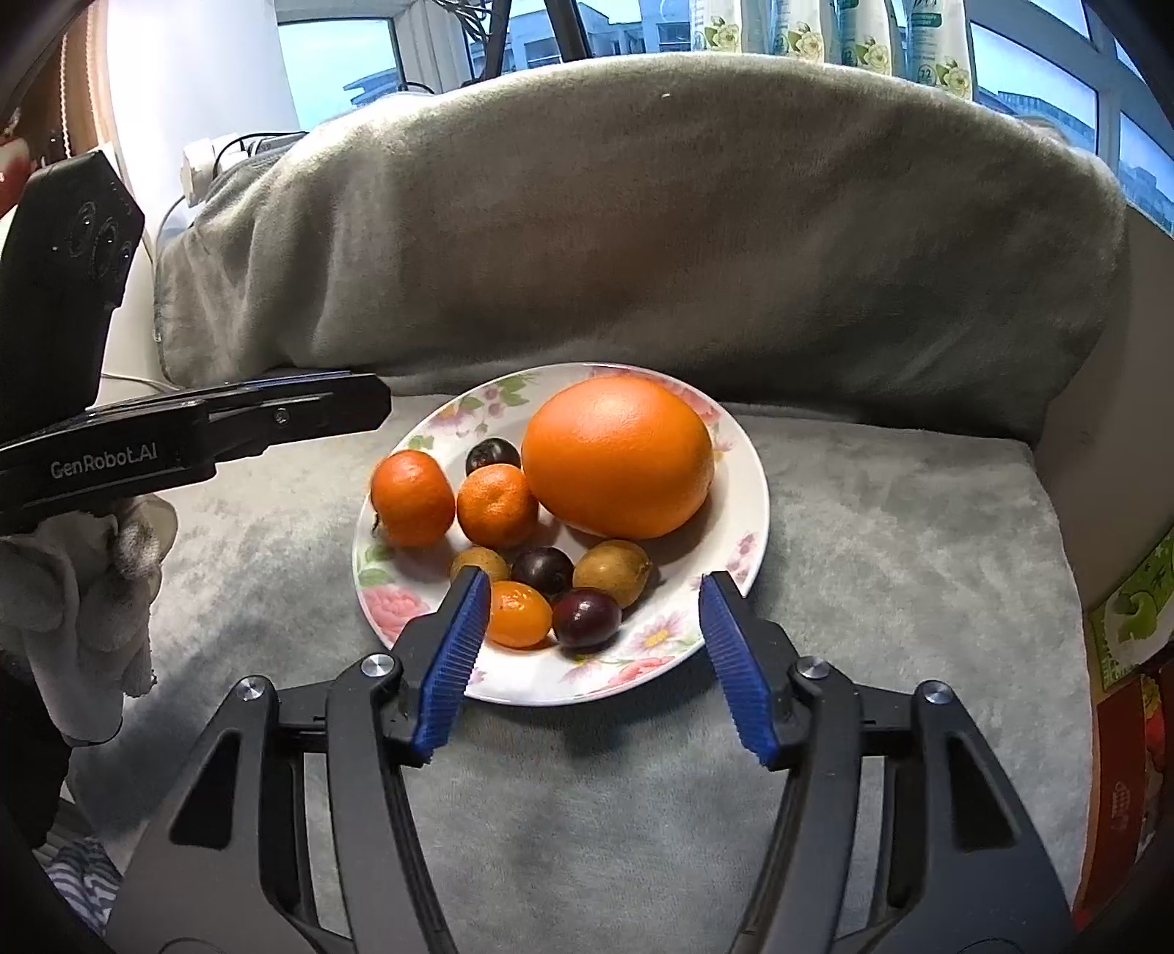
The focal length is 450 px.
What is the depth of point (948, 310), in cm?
16.6
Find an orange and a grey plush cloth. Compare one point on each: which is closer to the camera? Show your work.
Orange: at (617, 455), depth ≈ 15.6 cm
Grey plush cloth: at (617, 823), depth ≈ 11.5 cm
Comparison: 11.5 < 15.6
Answer: grey plush cloth
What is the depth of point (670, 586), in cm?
16.5
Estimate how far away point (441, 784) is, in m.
0.128
